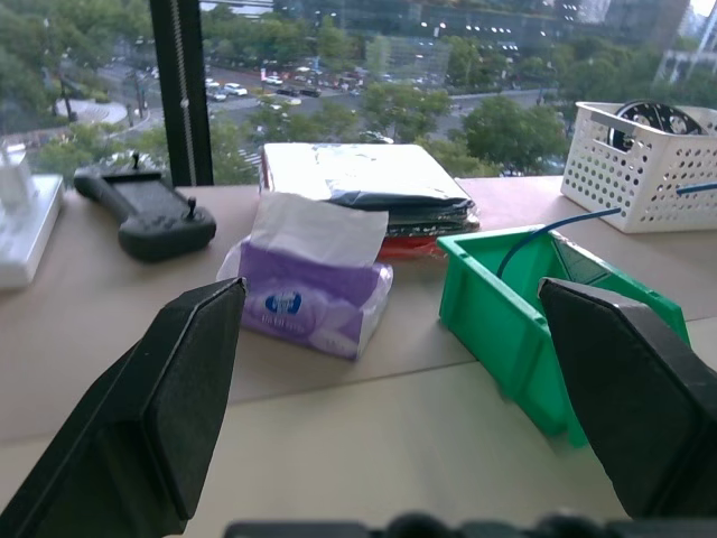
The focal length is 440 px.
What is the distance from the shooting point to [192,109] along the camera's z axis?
2.410 feet

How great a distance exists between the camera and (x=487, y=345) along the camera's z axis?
12.71 inches

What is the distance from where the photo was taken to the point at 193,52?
0.681 metres

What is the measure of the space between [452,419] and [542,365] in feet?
0.226

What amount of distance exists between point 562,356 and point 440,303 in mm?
281

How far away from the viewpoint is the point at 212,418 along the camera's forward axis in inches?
3.14

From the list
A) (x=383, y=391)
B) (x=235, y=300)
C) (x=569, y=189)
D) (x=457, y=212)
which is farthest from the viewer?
(x=569, y=189)

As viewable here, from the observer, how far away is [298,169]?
488 mm

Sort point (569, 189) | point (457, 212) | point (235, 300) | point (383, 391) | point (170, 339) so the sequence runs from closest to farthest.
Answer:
point (170, 339)
point (235, 300)
point (383, 391)
point (457, 212)
point (569, 189)

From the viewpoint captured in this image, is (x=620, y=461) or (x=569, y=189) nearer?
(x=620, y=461)

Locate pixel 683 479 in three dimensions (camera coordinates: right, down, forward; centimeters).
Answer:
(4.7, 3.0, 6.2)

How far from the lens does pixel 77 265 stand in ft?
1.309

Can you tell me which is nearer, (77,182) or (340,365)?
(340,365)

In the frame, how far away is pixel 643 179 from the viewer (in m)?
0.504

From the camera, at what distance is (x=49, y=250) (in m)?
0.412

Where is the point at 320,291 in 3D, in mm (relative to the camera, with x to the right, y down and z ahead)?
(-26, 16, 321)

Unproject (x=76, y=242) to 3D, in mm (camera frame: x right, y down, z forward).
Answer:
(-274, -27, 429)

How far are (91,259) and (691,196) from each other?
26.43 inches

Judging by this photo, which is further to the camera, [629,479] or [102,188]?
[102,188]

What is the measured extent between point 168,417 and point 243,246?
27.8cm

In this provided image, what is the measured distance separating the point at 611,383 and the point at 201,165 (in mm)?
818

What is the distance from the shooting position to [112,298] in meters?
0.364

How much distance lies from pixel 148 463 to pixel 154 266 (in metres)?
0.383
